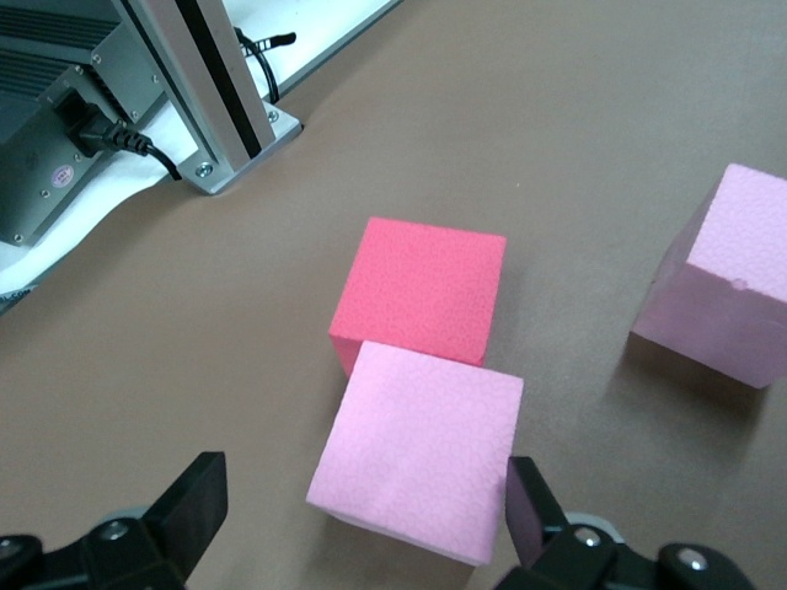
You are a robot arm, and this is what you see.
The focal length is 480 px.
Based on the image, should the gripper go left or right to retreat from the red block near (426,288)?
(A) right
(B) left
B
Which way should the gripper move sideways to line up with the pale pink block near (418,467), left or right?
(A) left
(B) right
B
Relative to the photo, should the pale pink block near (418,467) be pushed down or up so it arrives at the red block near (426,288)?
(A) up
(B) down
A
